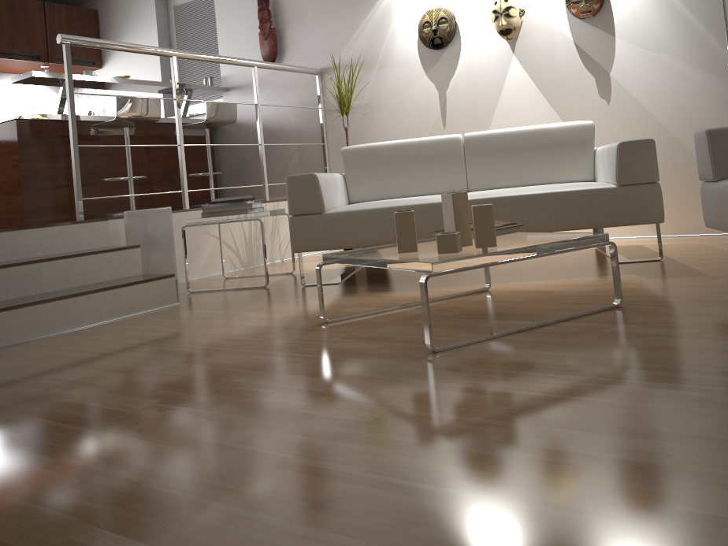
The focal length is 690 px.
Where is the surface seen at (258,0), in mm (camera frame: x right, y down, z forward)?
(-926, -2358, 5718)

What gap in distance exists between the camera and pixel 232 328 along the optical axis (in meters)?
2.66

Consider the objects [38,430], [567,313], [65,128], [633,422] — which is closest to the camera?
[633,422]

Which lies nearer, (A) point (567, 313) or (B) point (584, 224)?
(A) point (567, 313)

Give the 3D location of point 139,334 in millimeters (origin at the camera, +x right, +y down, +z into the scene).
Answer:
(-866, 232, 2734)

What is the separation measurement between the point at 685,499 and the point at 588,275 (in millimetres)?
2136

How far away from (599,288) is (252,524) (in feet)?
6.52

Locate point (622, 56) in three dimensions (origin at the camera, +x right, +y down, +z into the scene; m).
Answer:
(1.62, -1.35, 4.19)

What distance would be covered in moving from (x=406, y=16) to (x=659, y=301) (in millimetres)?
3369

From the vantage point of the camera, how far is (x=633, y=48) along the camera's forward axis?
4143 millimetres

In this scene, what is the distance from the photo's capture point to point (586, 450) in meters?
1.24

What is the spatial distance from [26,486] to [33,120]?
4220 millimetres

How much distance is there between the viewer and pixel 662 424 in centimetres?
132

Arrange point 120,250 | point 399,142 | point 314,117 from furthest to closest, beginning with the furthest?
1. point 314,117
2. point 399,142
3. point 120,250

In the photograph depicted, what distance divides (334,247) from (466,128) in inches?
75.5

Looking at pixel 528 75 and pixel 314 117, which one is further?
pixel 314 117

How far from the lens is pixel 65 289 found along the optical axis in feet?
10.5

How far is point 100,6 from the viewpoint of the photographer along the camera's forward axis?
7.08 metres

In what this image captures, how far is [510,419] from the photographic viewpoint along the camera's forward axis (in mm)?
1422

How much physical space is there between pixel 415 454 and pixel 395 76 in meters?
4.25

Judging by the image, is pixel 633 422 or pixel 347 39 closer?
pixel 633 422

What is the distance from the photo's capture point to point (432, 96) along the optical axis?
4.99 metres

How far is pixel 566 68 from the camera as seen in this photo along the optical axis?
14.4 feet
